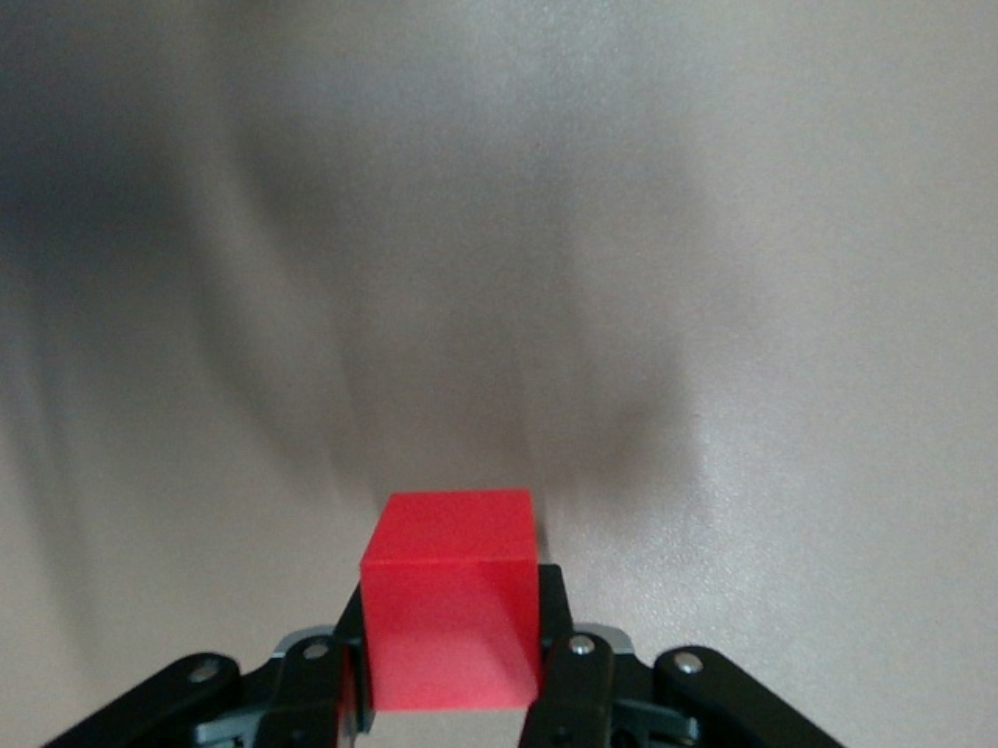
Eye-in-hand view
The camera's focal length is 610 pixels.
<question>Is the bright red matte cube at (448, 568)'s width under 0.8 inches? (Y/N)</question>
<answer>N.</answer>
